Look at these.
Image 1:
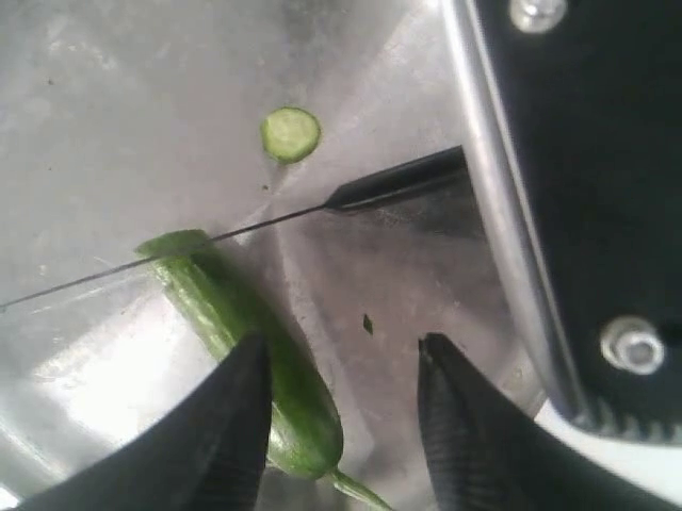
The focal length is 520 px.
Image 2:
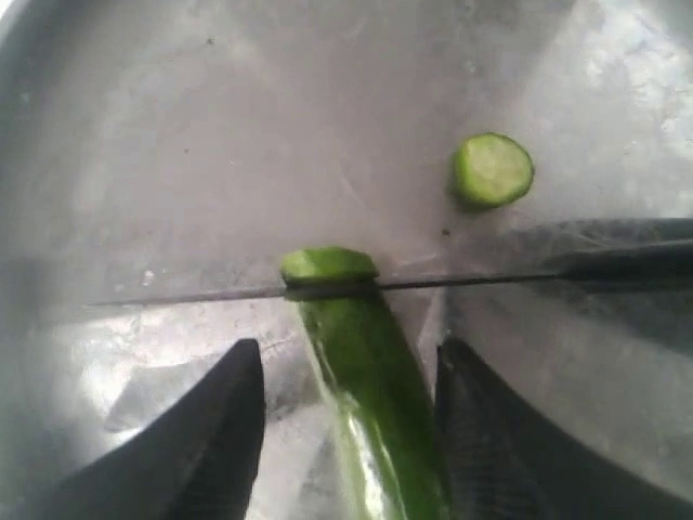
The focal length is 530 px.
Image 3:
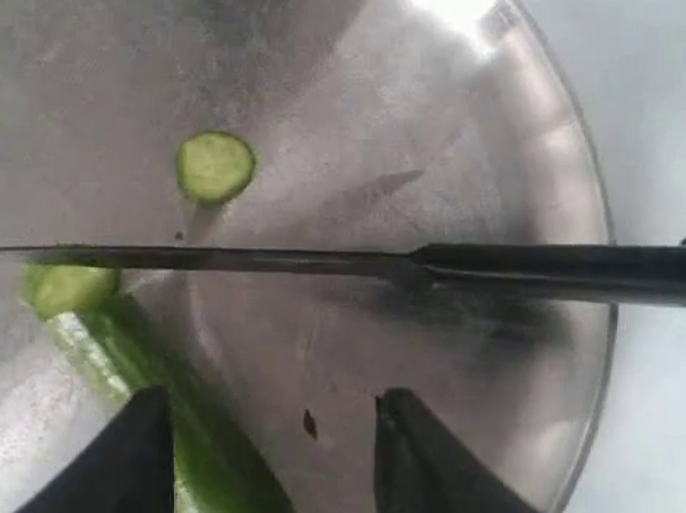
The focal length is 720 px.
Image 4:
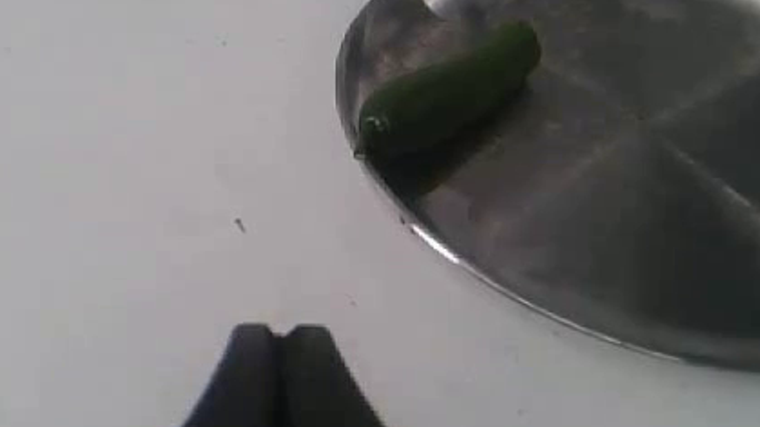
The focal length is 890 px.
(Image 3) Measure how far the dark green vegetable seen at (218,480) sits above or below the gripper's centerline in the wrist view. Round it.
4 cm down relative to the gripper axis.
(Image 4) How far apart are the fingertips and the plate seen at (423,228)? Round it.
Estimated at 21 cm.
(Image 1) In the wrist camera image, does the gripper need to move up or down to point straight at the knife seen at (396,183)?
Shift up.
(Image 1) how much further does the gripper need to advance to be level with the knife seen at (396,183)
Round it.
10 cm.
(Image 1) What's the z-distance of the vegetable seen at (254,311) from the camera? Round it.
It's about 19 cm away.
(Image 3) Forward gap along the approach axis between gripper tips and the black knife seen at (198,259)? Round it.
About 9 cm, forward only.
